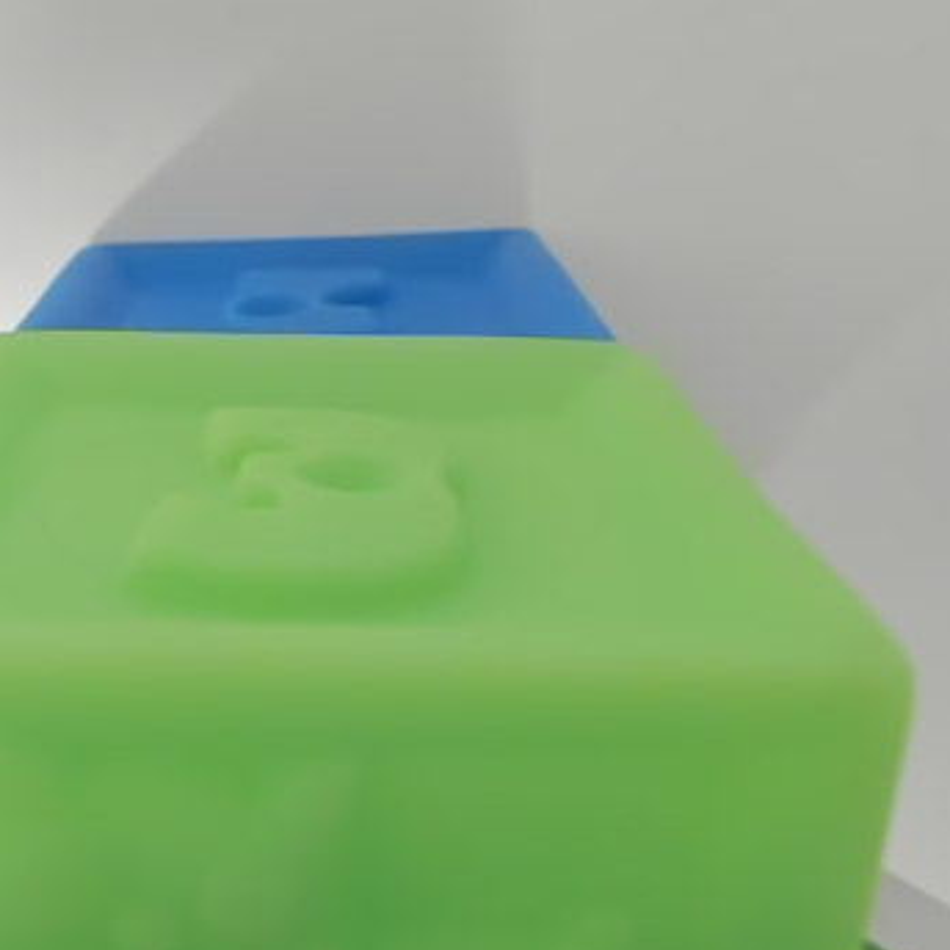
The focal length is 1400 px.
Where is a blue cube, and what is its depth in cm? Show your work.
Location: (492, 280)
Endpoints: (60, 276), (576, 284)
Apparent span = sqrt((576 - 60)^2 + (284 - 276)^2) = 516 px
Actual span: about 5.6 cm
Distance from the camera = focal length * actual span / apparent span = 1400 * 5.6 / 516 = 15.2 cm
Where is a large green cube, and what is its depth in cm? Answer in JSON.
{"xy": [225, 694], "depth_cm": 7.0}
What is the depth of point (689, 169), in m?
0.162
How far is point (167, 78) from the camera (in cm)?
15.9
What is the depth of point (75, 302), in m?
0.142
